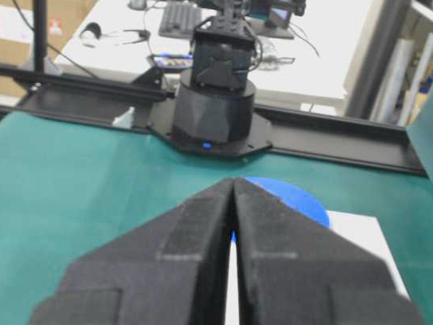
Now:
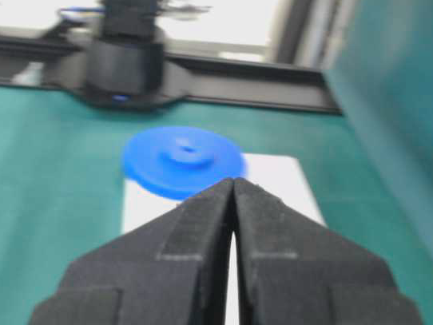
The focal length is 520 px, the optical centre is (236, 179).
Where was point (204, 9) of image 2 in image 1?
[288, 60]
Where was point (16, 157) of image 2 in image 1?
[109, 197]
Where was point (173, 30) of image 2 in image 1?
[256, 80]
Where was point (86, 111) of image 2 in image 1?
[174, 156]
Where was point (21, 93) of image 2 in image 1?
[115, 135]
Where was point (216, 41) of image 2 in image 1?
[298, 93]
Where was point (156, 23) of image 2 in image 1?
[247, 77]
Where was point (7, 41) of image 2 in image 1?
[106, 84]
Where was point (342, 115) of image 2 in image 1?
[425, 176]
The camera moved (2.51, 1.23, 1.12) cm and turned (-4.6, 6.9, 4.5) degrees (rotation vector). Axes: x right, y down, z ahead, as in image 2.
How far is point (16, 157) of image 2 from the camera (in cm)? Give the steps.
Same point in image 1: (109, 197)
Lens distortion: small
Without the rotation = (109, 197) rotated by (4.6, -6.9, -4.5) degrees = (41, 168)
Shift in x = 41 - 16 = 25 px
Pixels from centre = 41 - 236 = -195 px
Depth = (focal length * move right - pixels from centre * move ahead) / shift = (520 * 2.51 - (-195) * 1.12) / 25 = (1305.2 - (-218.4)) / 25 = 1523.6 / 25 = 60.9 cm
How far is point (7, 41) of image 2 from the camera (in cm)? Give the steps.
Same point in image 1: (106, 84)
Lens distortion: small
Without the rotation = (106, 84) rotated by (4.6, -6.9, -4.5) degrees = (25, 49)
Shift in x = 25 - 7 = 18 px
Pixels from centre = 25 - 236 = -211 px
Depth = (focal length * move right - pixels from centre * move ahead) / shift = (520 * 2.51 - (-211) * 1.12) / 18 = (1305.2 - (-236.32)) / 18 = 1541.52 / 18 = 85.6 cm
